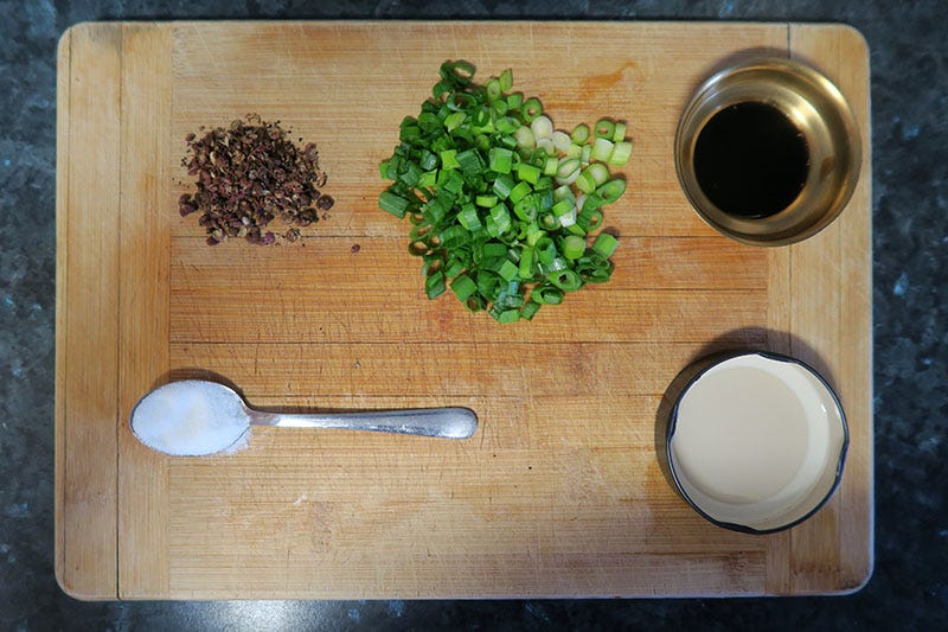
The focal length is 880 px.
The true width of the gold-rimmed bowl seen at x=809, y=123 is 7.2 centimeters.
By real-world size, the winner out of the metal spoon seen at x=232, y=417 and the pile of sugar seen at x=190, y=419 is the metal spoon.
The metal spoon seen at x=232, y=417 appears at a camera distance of 34.8 centimeters.
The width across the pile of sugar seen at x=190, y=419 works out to 2.9 centimeters.
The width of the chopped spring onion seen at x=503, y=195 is 9.6 centimeters.
